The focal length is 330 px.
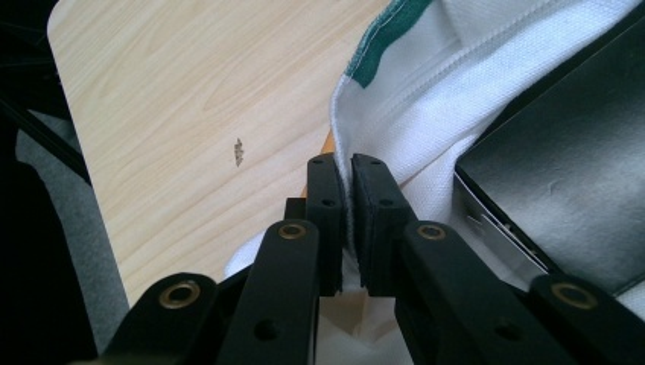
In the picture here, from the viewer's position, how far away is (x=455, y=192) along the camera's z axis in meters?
0.142

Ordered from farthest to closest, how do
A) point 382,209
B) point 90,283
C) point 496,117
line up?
point 90,283, point 496,117, point 382,209

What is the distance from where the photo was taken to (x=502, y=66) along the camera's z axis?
126mm

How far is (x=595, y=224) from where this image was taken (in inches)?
4.87

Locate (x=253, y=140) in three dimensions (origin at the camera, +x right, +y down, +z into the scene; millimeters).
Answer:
(-39, -24, 189)

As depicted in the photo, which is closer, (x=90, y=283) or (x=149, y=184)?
(x=149, y=184)

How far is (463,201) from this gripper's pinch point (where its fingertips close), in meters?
0.059

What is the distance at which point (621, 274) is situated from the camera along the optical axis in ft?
0.387

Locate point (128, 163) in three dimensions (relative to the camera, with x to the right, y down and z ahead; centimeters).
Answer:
(-13.0, -1.2, 22.1)

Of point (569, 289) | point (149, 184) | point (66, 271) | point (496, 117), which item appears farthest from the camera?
point (66, 271)

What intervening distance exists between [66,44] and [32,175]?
1.067 m

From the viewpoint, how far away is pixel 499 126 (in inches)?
5.15

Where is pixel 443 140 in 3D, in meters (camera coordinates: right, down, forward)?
(0.050, -0.017, 0.133)

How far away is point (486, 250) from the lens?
0.138m

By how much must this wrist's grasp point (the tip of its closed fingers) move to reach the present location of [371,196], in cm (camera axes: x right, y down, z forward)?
(0.3, -0.3, -2.5)

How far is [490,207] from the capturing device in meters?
0.140

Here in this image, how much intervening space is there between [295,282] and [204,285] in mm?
17

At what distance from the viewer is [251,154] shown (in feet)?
0.618

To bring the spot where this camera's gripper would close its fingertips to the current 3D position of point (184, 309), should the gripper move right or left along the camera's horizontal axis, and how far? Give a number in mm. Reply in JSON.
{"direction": "left", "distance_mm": 34}

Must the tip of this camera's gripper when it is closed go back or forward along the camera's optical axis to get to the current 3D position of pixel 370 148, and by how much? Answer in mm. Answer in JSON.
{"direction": "forward", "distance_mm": 28}

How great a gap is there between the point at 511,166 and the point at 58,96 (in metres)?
1.349

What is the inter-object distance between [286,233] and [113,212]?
19.3cm

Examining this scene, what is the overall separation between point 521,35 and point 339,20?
93mm

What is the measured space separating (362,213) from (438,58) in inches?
3.24

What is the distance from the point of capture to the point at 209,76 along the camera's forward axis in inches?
8.15

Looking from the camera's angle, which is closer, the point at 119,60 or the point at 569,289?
the point at 569,289

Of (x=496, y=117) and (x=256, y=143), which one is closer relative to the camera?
(x=496, y=117)
